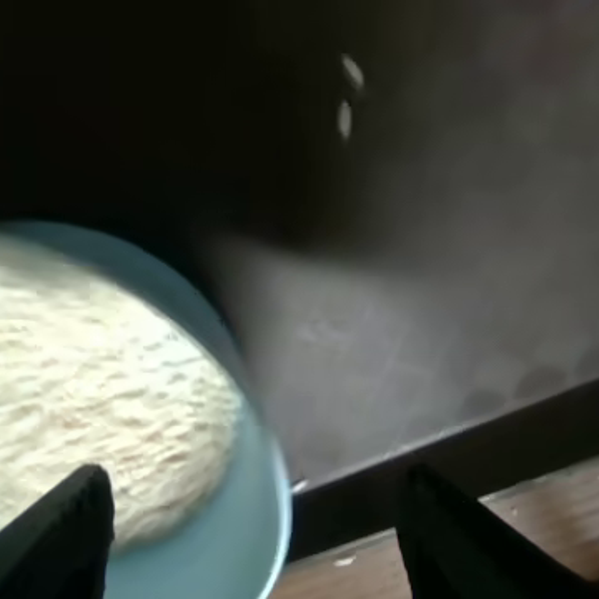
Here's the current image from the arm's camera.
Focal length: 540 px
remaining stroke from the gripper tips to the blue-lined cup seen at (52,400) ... 4.5 centimeters.
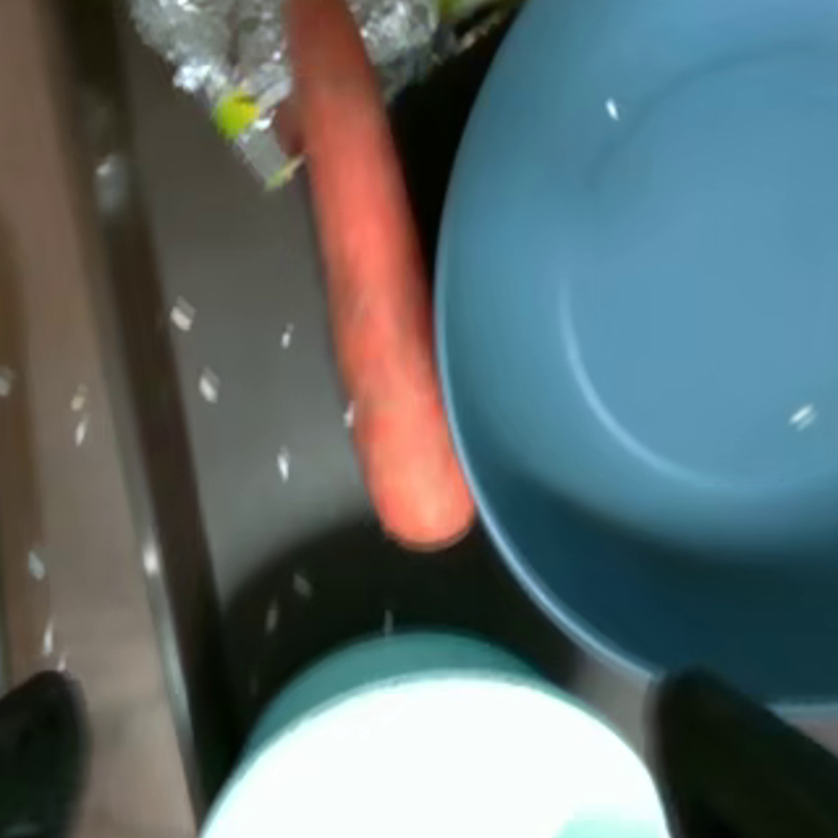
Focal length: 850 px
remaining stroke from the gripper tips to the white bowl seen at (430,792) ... 9.3 centimeters.
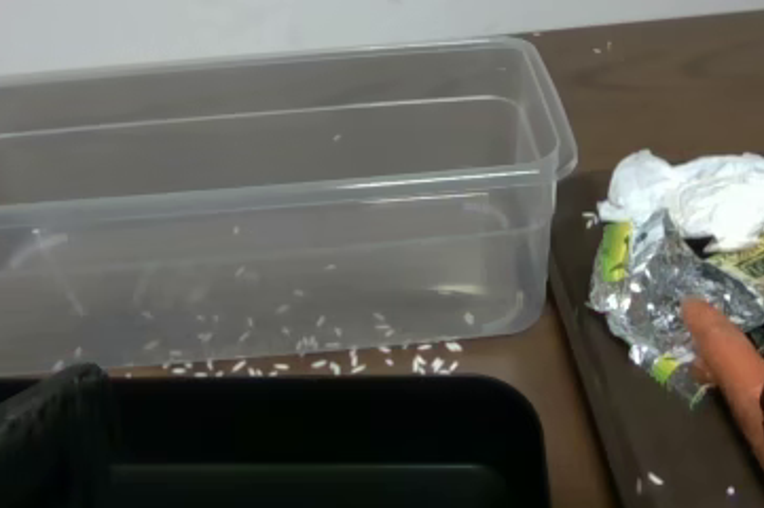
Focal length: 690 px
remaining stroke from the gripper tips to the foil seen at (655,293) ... 17.8 centimeters.
